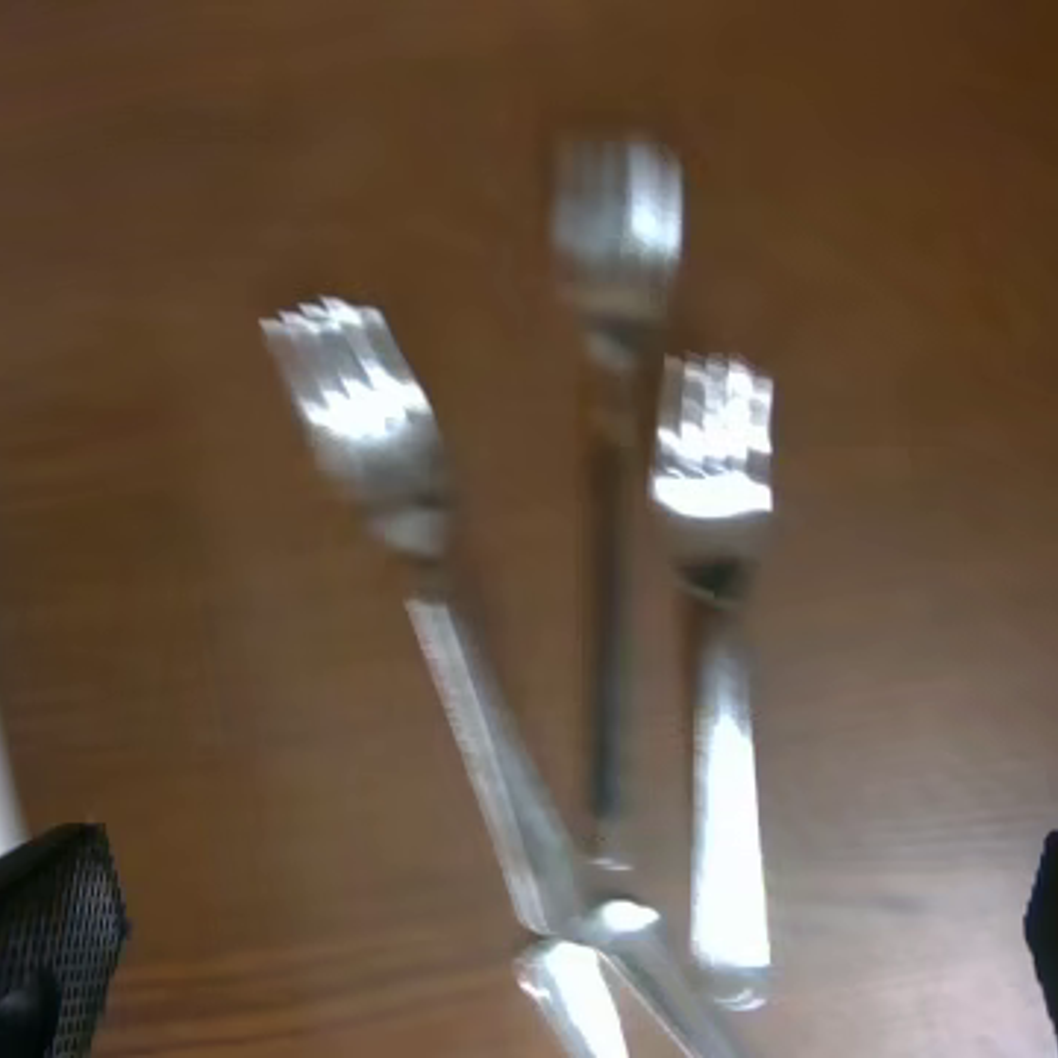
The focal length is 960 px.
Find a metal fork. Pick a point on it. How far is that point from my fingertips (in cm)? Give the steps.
Where the fingertips would meet: at (562, 875), depth ≈ 9.5 cm
Metal fork: at (615, 180), depth ≈ 26.9 cm
Forward = object depth - fingertip depth = 26.9 - 9.5 = 17.4 cm
Right of the fingertips ≈ 1.5 cm
Down from the fingertips ≈ -13.2 cm
Straight-line distance = sqrt(forward^2 + right^2 + down^2) = sqrt(17.4^2 + 1.5^2 + (-13.2)^2) = 21.9 cm
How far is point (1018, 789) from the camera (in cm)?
28.6
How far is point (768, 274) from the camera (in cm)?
27.2
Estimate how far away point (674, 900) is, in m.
0.28
